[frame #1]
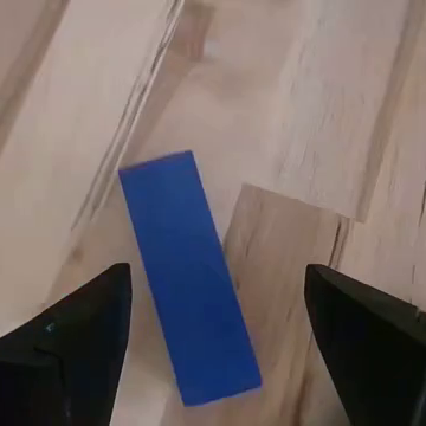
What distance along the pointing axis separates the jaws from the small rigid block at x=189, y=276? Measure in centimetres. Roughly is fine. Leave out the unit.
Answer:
1
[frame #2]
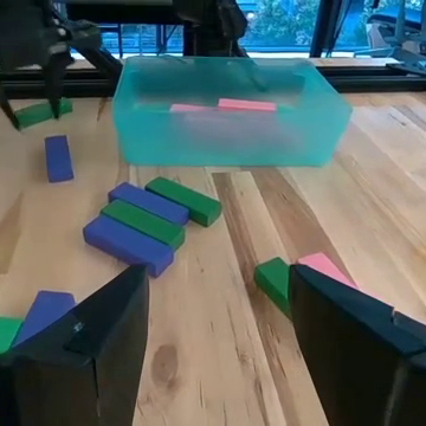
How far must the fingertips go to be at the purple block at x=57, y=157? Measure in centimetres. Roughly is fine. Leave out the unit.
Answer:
35
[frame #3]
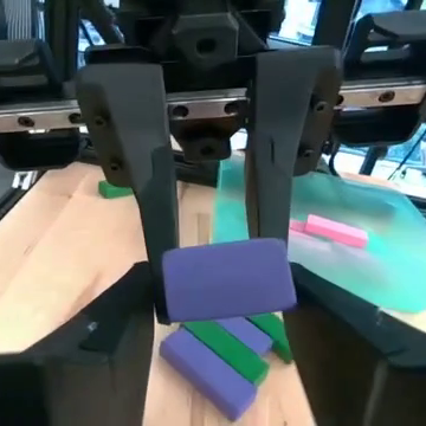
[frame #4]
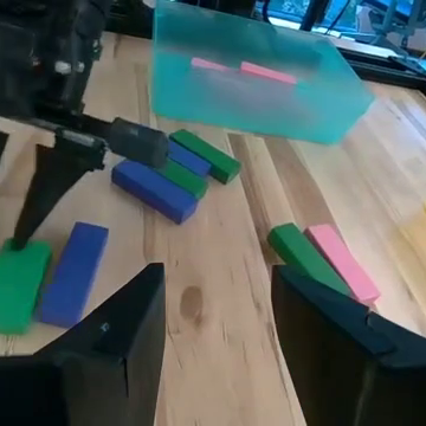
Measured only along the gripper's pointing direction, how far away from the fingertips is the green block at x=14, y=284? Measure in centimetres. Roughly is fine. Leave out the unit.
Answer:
11
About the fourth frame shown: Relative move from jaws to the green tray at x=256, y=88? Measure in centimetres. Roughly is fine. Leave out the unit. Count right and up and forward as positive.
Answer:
6, 4, 33
